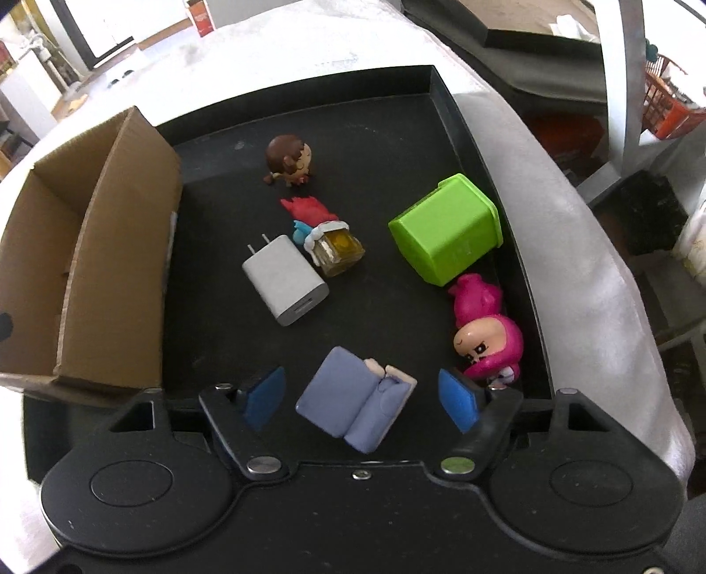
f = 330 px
the depth at the surface at x=522, y=126, in centimetres?

I'd estimate 25.0 cm.

the depth at the surface at x=95, y=182, in centimetres?

I'd estimate 22.0 cm.

the depth at the tray near x=446, y=95, in centimetres?

I'd estimate 23.5 cm.

the depth at the surface at x=599, y=265, in centimetres?

I'd estimate 19.1 cm.

the depth at the charger near x=285, y=278, in centimetres?

I'd estimate 19.5 cm.

the depth at the cardboard box near x=119, y=247, in centimetres?

I'd estimate 15.8 cm.

